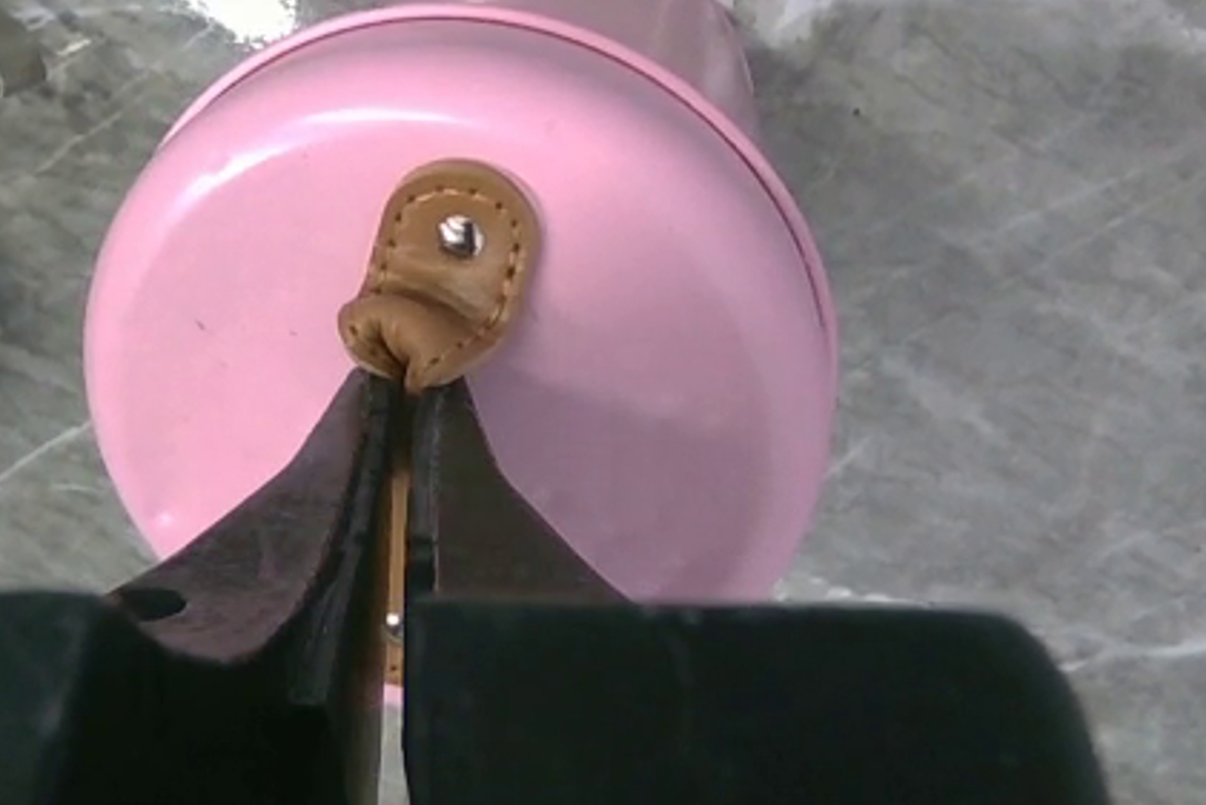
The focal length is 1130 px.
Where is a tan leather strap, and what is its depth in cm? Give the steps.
Position in the image: (456, 250)
Edge pixels: (374, 246), (520, 308)
Span in pixels = sqrt((520 - 374)**2 + (308 - 246)**2) = 159 px
Actual span ~ 2.0 cm
Depth = focal length * actual span / span in pixels = 1130 * 2.0 / 159 = 14.2 cm
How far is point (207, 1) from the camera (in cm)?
30.5
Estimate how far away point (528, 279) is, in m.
0.137
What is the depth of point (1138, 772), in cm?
34.4
